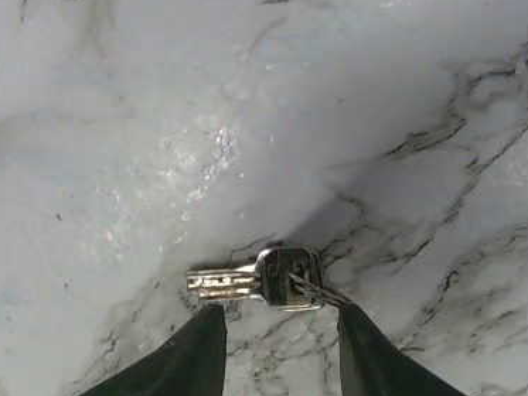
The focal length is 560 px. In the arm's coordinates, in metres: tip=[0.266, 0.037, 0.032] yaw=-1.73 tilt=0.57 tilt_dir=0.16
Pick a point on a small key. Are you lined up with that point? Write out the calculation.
Small key: at (266, 279)
Where the gripper would land: (294, 294)
Error right in the image ≈ -0.008 m
Error up in the image ≈ 0.004 m
Image right, in the arm's axes = (cos(yaw), sin(yaw)) = (cos(-1.73), sin(-1.73)) = (-0.159, -0.987)
Image up, in the arm's axes = (-sin(yaw), cos(yaw)) = (0.987, -0.159)
Move = error right × image right + error up × image up = -0.008 × (-0.159, -0.987) + 0.004 × (0.987, -0.159) = (0.005, 0.007) m
Target = tip + move = (0.266, 0.037) + (0.005, 0.007) = (0.271, 0.044) m
Length of the move = √(0.005² + 0.007²) = 0.009 m
Lined up (within 0.02 m)? 0.009 < 0.02, so yes
